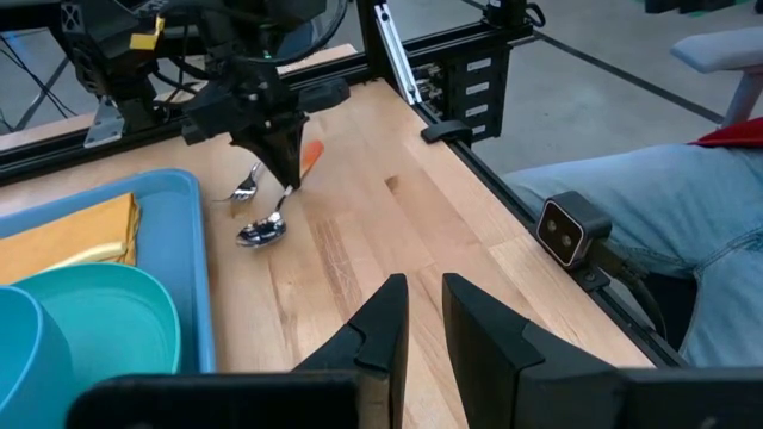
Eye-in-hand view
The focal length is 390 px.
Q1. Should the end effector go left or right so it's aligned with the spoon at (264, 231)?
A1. left

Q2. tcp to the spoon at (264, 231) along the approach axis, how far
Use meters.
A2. 0.255

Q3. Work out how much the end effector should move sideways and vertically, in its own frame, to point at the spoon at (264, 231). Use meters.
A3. left by 0.130, down by 0.086

